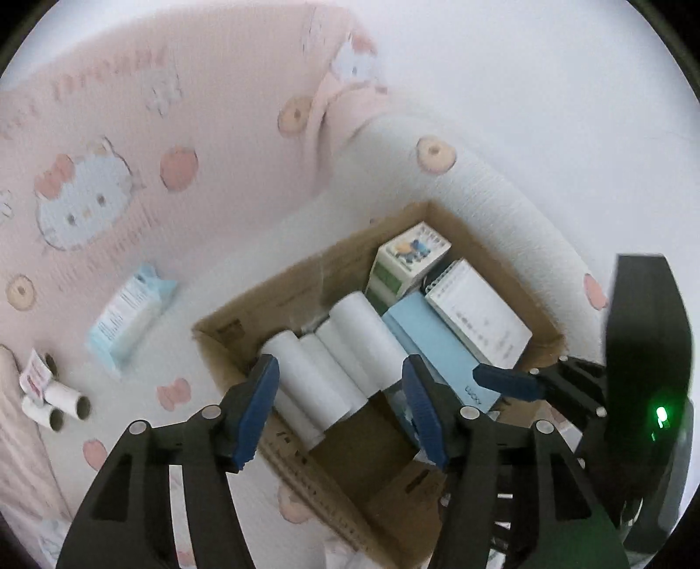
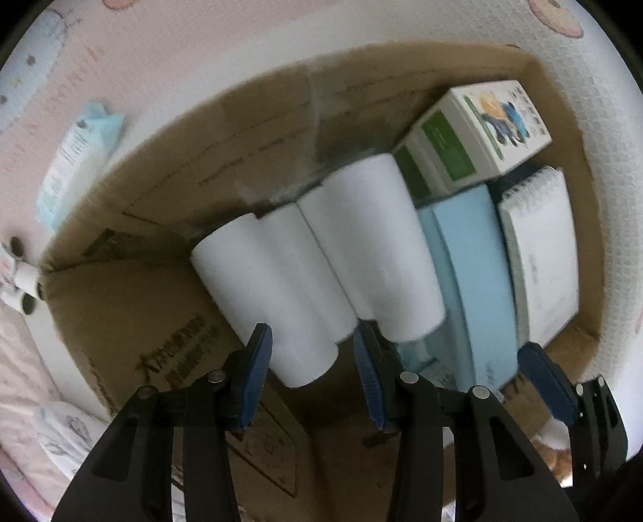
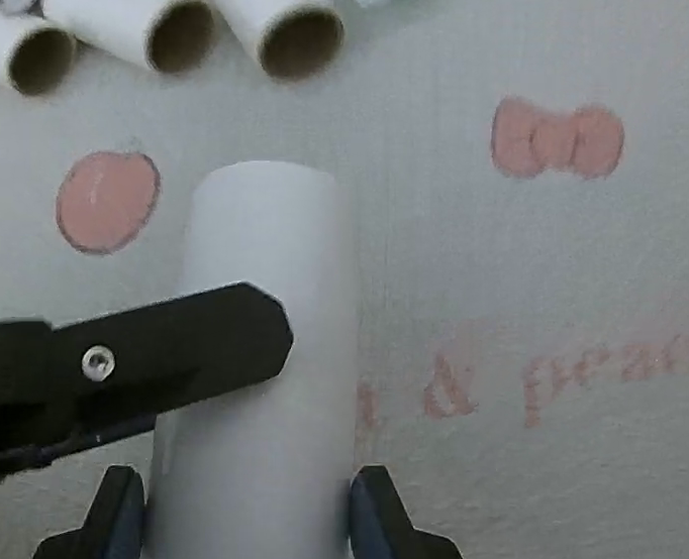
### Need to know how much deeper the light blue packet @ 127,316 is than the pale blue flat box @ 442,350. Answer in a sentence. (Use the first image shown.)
The light blue packet @ 127,316 sits 9.2 centimeters further back.

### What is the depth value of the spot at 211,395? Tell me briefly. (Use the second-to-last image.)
Looks like 7.3 centimeters.

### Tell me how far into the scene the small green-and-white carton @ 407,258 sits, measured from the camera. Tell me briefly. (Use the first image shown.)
Estimated at 25.2 centimeters.

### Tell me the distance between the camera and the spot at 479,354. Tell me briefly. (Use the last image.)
Estimated at 19.8 centimeters.

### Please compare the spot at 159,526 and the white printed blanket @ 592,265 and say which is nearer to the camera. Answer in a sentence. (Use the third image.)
Pretty sure it's the spot at 159,526.

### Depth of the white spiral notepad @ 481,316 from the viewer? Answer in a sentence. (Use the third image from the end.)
It's roughly 23.3 centimeters from the lens.

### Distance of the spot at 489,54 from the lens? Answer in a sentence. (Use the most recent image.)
The camera is 24.3 centimeters from the spot at 489,54.

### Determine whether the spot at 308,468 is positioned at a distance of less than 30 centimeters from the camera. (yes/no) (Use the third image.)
Yes

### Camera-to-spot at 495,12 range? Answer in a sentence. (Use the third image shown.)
That's 25.2 centimeters.

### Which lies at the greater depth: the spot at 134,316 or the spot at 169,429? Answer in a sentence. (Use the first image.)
The more distant is the spot at 134,316.

